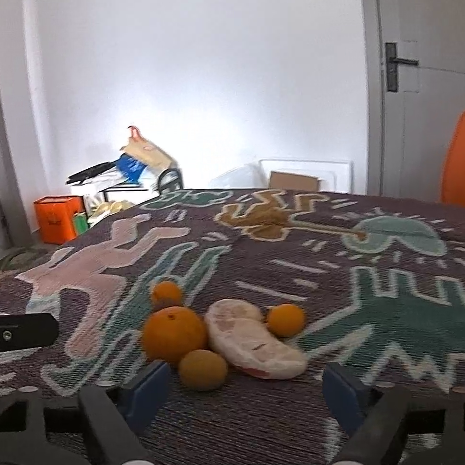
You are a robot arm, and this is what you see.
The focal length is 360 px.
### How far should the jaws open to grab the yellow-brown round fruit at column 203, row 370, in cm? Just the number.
2.9

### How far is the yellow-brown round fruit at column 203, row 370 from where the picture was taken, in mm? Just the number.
202

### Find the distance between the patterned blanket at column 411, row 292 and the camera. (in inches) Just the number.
10.8

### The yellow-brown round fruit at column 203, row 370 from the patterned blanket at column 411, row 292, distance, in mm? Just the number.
182

